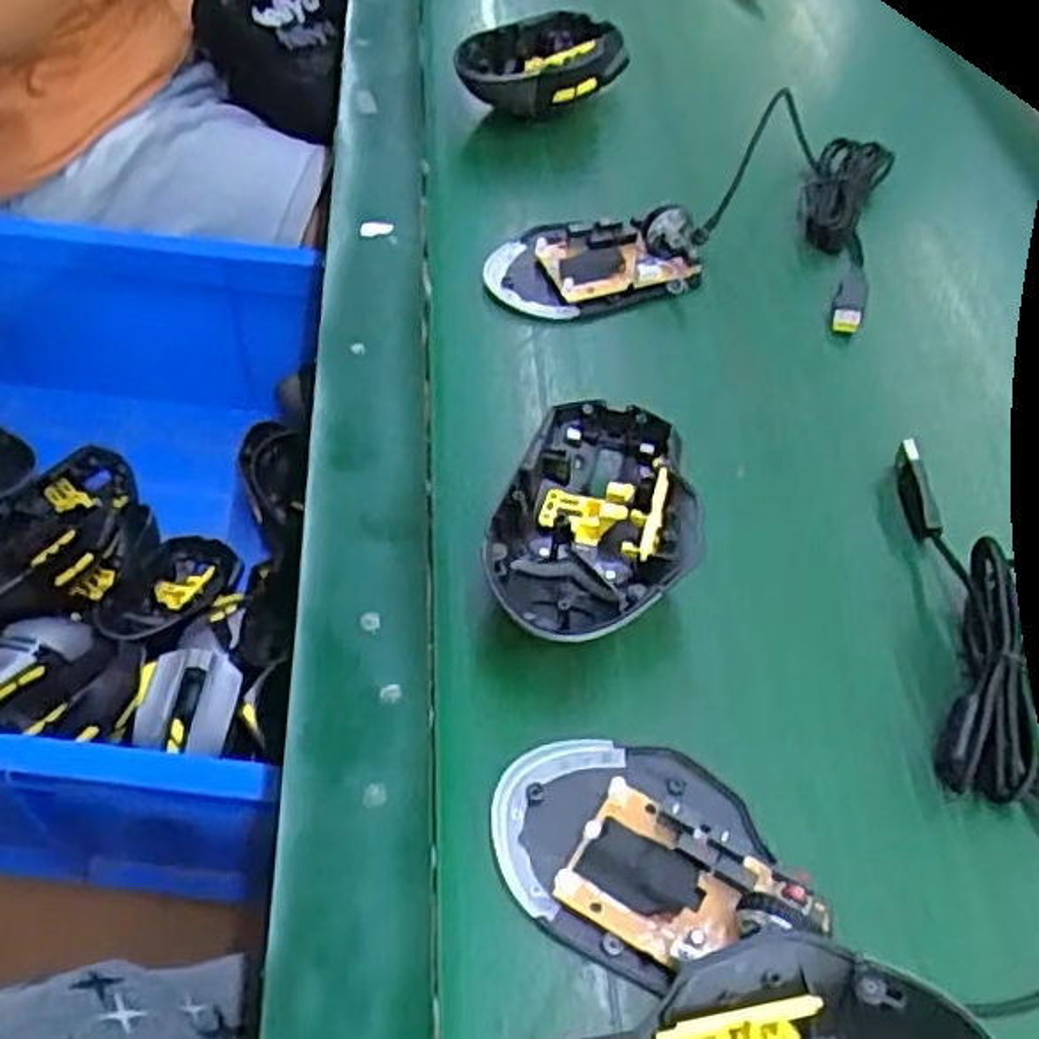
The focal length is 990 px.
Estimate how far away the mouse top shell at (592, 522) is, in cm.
38.3
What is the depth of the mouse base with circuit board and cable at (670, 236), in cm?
54.3
